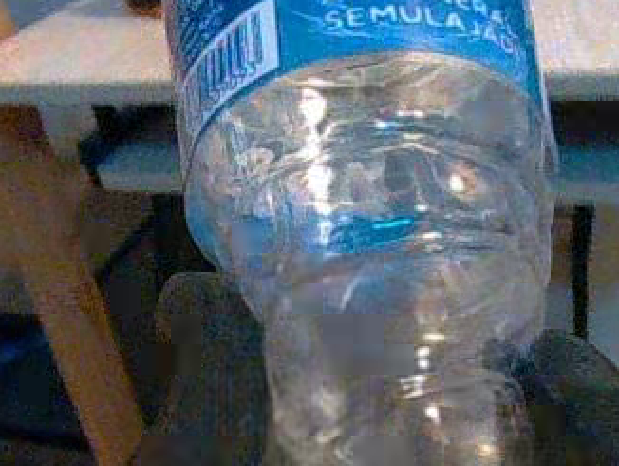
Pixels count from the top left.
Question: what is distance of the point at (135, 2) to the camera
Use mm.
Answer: 503 millimetres.

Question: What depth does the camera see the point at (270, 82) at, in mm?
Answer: 97 millimetres.

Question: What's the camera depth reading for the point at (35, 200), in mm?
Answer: 523 millimetres.

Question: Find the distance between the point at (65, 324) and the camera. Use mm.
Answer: 565 millimetres.

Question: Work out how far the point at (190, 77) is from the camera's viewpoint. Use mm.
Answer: 108 millimetres.

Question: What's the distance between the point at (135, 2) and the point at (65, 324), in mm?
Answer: 231 millimetres.

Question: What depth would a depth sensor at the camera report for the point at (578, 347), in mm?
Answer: 91 millimetres.

